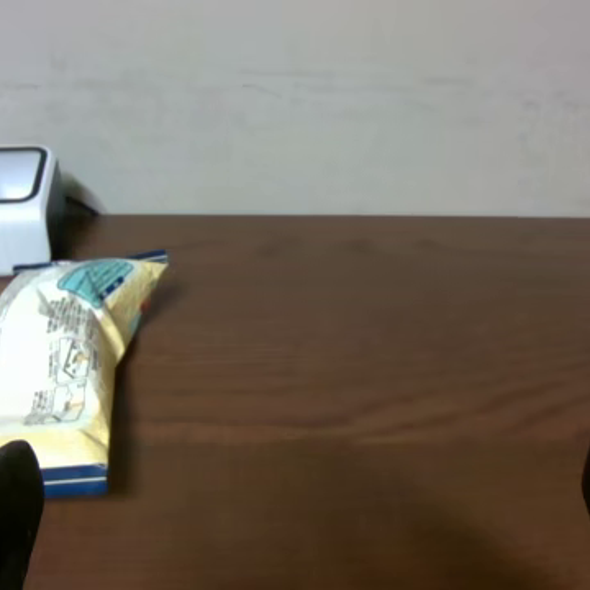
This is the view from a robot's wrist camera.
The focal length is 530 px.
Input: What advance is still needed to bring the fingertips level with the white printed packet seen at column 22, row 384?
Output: 18.1 cm
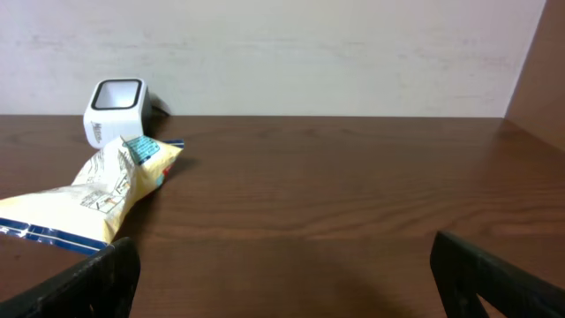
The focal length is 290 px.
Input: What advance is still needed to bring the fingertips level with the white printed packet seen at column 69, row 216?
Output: 14.4 cm
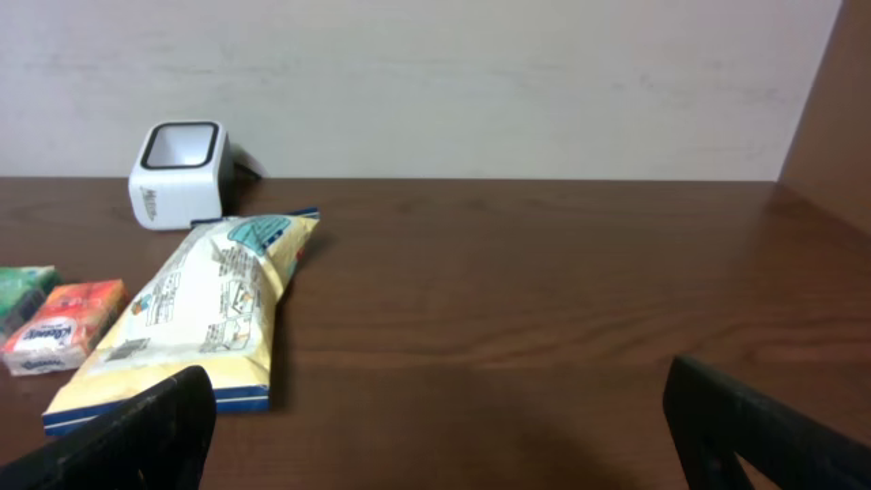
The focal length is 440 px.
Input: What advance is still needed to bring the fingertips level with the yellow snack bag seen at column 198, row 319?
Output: 18.1 cm
